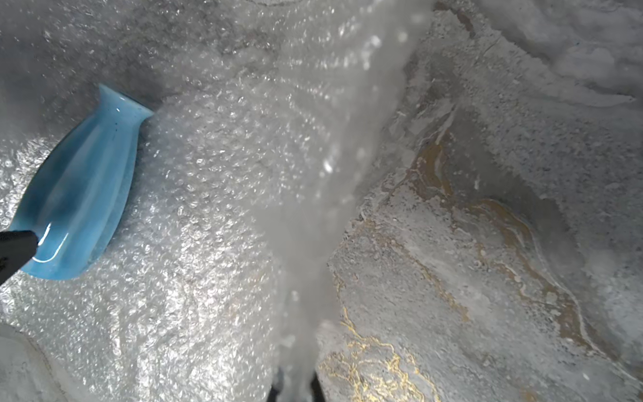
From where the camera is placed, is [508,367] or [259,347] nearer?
[508,367]

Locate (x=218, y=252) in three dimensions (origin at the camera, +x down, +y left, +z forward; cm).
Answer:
(3.3, 7.3, 22.4)

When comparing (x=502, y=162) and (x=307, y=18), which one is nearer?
(x=502, y=162)

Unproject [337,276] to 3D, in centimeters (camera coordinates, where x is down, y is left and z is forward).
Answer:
(4.4, -0.9, 20.3)

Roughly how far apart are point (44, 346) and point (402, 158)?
327 millimetres

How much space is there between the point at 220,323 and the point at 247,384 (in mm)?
42

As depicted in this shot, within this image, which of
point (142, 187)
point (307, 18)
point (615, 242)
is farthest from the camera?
point (142, 187)

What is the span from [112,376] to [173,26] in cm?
25.6

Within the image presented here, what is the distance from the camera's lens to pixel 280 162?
21.4cm

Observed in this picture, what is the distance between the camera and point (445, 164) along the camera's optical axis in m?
0.19

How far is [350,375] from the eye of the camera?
0.20m

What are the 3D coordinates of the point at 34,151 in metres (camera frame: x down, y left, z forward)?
(-0.041, 0.253, 0.274)

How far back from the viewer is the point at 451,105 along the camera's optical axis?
18.9 cm

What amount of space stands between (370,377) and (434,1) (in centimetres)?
21.0

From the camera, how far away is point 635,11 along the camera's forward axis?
169mm

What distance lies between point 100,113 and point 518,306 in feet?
0.96

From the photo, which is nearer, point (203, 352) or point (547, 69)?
point (547, 69)

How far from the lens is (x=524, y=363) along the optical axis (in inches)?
7.01

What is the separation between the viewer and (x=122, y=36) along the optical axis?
0.25 meters

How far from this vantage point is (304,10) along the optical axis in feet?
0.69

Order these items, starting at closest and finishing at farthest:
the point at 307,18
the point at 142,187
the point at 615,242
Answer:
the point at 615,242
the point at 307,18
the point at 142,187

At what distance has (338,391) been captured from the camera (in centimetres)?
20.3

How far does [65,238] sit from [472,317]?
267 mm
